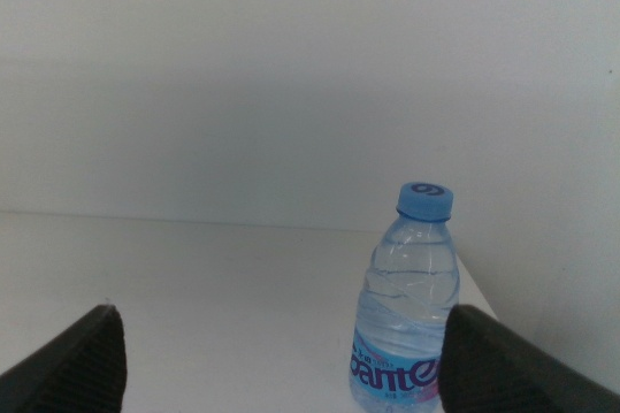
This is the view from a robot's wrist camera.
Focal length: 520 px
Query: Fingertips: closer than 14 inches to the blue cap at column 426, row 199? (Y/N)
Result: Y
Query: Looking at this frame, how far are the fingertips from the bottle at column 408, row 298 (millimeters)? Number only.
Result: 226
